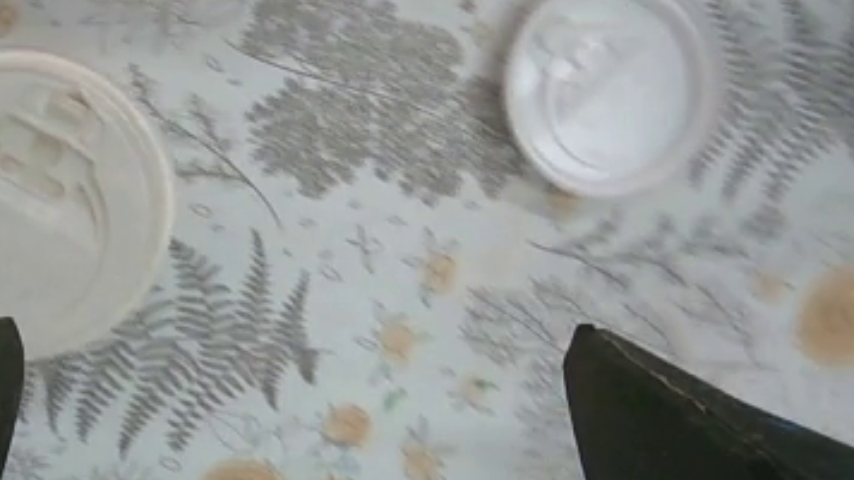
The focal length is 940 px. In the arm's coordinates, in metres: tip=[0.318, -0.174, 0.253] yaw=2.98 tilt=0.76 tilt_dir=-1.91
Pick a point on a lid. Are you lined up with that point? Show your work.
Lid: pixel (15, 178)
Going straight down, the gripper lands at: (206, 201)
Offset right in the picture ≈ -0.059 m
Offset up in the picture ≈ 0.018 m
Picture right, in the arm's axes = (cos(yaw), sin(yaw)) = (cos(2.98), sin(2.98)) = (-0.987, 0.161)
Picture up, in the arm's axes = (-sin(yaw), cos(yaw)) = (-0.161, -0.987)
Move = offset right × picture right + offset up × picture up = -0.059 × (-0.987, 0.161) + 0.018 × (-0.161, -0.987) = (0.055, -0.027) m
Target = tip + move = (0.318, -0.174) + (0.055, -0.027) = (0.373, -0.201) m
Distance to move = √(0.055² + (-0.027)²) = 0.061 m
Lined up (within 0.02 m)? 0.061 ≥ 0.02, so no
